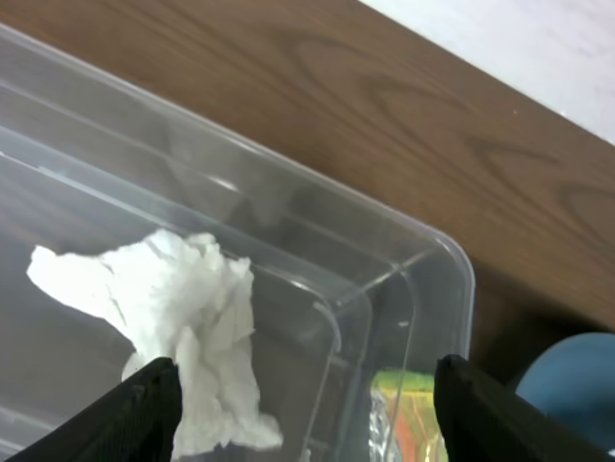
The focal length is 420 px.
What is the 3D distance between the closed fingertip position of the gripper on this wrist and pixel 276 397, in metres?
0.15

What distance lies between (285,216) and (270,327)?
7.5cm

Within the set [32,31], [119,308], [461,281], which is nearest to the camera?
[461,281]

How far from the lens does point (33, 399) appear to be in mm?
194

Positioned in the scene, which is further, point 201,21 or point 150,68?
point 201,21

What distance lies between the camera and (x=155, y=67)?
11.80 inches

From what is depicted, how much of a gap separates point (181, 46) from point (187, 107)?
57 mm

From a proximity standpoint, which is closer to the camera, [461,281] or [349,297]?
[461,281]

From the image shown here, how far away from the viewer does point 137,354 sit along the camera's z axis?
0.20 metres

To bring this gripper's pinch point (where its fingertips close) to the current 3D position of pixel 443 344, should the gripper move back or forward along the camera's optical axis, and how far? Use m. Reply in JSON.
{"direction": "forward", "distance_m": 0.082}

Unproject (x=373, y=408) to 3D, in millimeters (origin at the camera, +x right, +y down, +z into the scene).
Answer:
(37, 100, 233)

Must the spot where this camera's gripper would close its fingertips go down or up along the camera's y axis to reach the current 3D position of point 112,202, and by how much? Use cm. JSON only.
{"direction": "up", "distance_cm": 5.1}

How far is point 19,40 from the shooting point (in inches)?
10.04

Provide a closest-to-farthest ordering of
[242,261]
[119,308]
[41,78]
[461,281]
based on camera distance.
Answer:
[461,281] < [119,308] < [242,261] < [41,78]

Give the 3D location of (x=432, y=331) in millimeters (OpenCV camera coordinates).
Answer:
(56, 45, 187)

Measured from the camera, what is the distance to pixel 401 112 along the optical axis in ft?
1.17

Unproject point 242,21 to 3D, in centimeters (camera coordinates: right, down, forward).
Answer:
(-5.4, -17.4, 34.4)

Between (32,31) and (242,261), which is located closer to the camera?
(242,261)

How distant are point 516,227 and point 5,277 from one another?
0.35 m

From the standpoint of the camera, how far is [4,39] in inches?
9.98

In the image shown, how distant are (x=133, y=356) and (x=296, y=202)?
142 millimetres

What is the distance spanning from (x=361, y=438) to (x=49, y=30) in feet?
1.09

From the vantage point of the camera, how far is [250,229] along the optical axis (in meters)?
0.27

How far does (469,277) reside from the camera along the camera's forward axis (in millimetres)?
171

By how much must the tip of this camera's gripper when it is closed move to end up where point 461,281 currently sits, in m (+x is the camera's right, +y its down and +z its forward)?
(0.065, -0.013, 0.076)

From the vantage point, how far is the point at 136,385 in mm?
76

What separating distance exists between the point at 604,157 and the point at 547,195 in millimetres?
106
